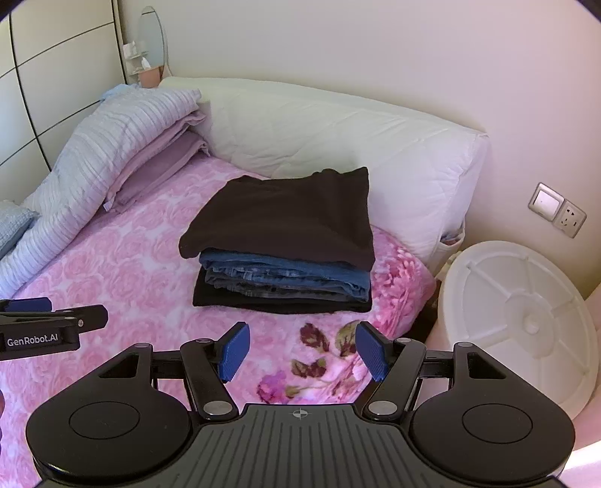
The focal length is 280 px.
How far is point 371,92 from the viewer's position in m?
0.722

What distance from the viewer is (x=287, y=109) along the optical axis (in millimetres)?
757

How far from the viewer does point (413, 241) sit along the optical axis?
687 millimetres

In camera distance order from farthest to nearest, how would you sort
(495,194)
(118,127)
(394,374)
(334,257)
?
(118,127) > (495,194) > (334,257) > (394,374)

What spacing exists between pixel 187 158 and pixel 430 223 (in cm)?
91.6

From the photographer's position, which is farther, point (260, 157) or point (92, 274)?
point (260, 157)

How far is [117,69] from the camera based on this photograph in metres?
1.580

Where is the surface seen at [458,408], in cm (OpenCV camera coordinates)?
(3.8, 3.6, 5.2)

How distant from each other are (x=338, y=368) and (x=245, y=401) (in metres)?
0.180

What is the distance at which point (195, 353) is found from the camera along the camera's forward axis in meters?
0.084

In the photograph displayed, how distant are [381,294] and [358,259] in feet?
0.466

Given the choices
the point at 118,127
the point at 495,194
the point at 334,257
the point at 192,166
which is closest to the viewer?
the point at 334,257

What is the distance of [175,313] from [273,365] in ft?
0.848

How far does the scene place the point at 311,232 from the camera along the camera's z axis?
0.497 meters

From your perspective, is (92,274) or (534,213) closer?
(534,213)

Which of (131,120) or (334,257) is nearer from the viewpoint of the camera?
(334,257)

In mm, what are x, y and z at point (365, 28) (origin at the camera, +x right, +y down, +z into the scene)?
(199, -673, 593)

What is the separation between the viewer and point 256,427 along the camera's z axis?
0.168 ft

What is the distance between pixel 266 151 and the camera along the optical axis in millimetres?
853

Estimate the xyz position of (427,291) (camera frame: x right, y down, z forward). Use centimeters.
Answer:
(37.6, 9.4, 74.5)

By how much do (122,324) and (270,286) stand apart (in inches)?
15.04

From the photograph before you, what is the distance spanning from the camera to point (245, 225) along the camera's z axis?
20.09 inches

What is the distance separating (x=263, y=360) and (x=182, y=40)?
1.645 meters
